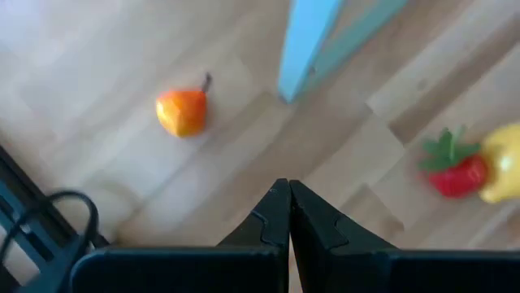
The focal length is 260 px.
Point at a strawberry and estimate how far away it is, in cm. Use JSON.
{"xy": [453, 166], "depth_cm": 16.6}
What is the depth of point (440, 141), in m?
0.175
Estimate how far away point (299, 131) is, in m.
0.193
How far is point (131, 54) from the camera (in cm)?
19.4
